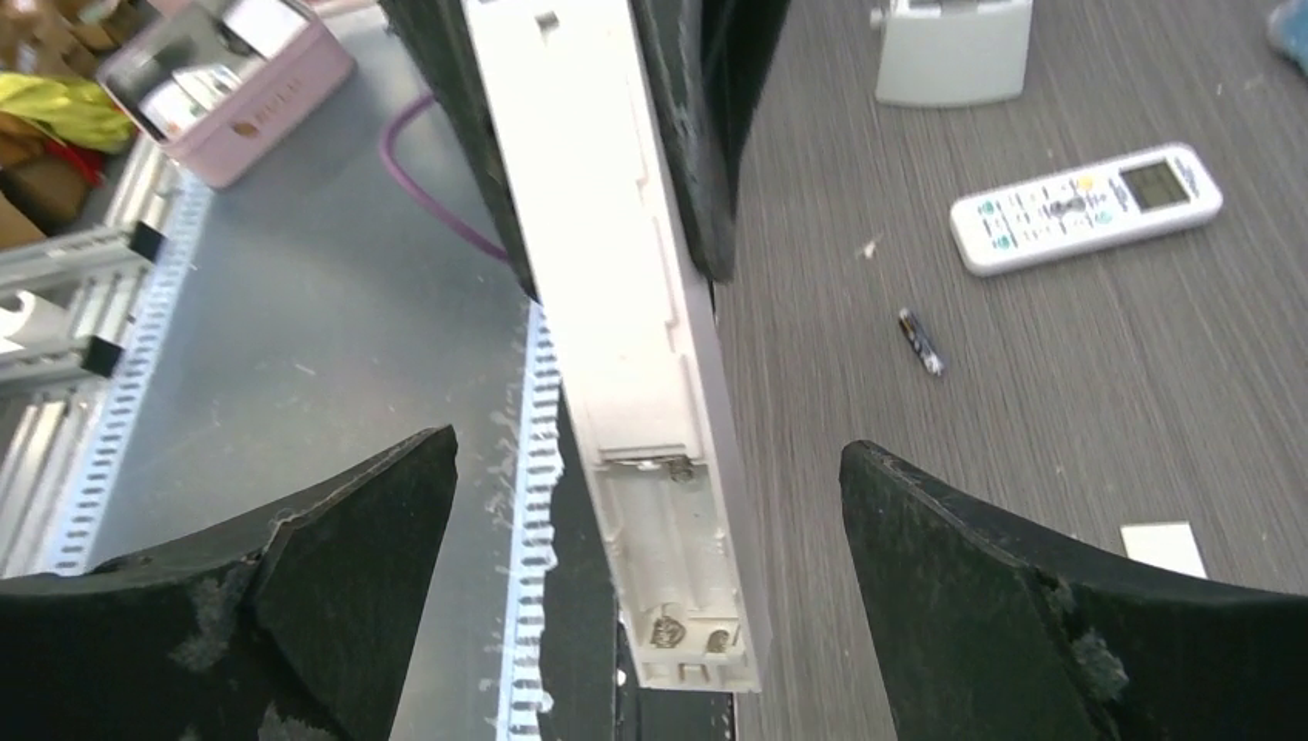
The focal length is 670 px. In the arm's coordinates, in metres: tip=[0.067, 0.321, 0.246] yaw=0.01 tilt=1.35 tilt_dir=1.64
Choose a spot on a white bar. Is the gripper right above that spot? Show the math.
White bar: pixel (623, 289)
Going straight down, the gripper lands at: (644, 448)
Error right in the picture ≈ 0.007 m, after correcting for the viewing angle (in raw pixels, the point is left of the landing spot)
Error up in the picture ≈ 0.016 m
Picture right, in the arm's axes = (cos(yaw), sin(yaw)) = (cos(0.01), sin(0.01)) = (1.000, 0.010)
Picture up, in the arm's axes = (-sin(yaw), cos(yaw)) = (-0.010, 1.000)
Move = error right * picture right + error up * picture up = 0.007 * (1.000, 0.010) + 0.016 * (-0.010, 1.000) = (0.007, 0.016) m
Goal = tip + move = (0.067, 0.321) + (0.007, 0.016) = (0.074, 0.337) m
Distance to move = sqrt(0.007^2 + 0.016^2) = 0.017 m
Lined up (within 0.02 m)? 0.017 < 0.02, so yes
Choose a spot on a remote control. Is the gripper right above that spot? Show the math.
Remote control: pixel (1128, 199)
Going straight down, the gripper lands at: (644, 448)
Error right in the picture ≈ 0.220 m
Error up in the picture ≈ 0.197 m
Picture right, in the arm's axes = (cos(yaw), sin(yaw)) = (cos(0.01), sin(0.01)) = (1.000, 0.010)
Picture up, in the arm's axes = (-sin(yaw), cos(yaw)) = (-0.010, 1.000)
Move = error right * picture right + error up * picture up = 0.220 * (1.000, 0.010) + 0.197 * (-0.010, 1.000) = (0.218, 0.199) m
Goal = tip + move = (0.067, 0.321) + (0.218, 0.199) = (0.285, 0.520) m
Distance to move = sqrt(0.218^2 + 0.199^2) = 0.295 m
Lined up (within 0.02 m)? 0.295 >= 0.02, so no
